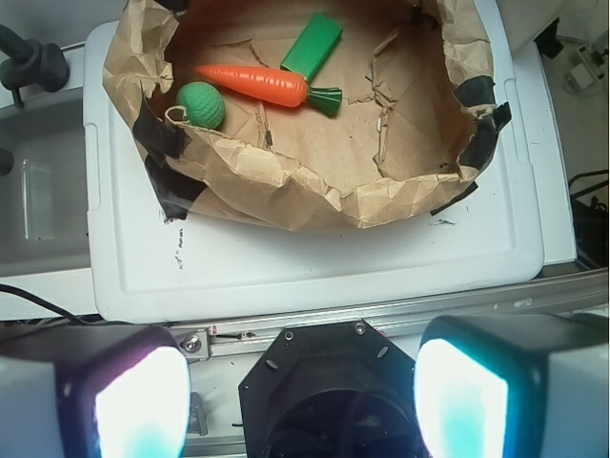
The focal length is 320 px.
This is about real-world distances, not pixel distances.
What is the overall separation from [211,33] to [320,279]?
247mm

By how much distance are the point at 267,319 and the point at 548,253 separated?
0.262m

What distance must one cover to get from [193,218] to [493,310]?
0.911ft

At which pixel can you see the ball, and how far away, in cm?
(201, 105), 24.3 cm

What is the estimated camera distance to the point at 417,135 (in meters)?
0.278

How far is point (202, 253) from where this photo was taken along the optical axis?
0.911 feet

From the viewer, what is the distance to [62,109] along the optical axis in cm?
29.8

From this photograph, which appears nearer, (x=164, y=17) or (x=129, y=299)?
(x=164, y=17)

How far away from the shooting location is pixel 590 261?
0.881 ft

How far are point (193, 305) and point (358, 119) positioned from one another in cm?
22.2

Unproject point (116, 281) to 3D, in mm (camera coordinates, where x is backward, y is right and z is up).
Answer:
(-279, -156, -43)

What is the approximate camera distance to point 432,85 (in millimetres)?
277

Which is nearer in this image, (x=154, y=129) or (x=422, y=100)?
(x=154, y=129)

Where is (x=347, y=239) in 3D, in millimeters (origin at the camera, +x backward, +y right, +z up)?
(-275, 50, -5)

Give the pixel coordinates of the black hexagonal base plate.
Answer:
[329, 381]

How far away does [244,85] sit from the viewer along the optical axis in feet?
0.861

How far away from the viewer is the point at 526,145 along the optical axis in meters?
0.277

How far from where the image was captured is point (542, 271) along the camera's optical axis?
10.65 inches
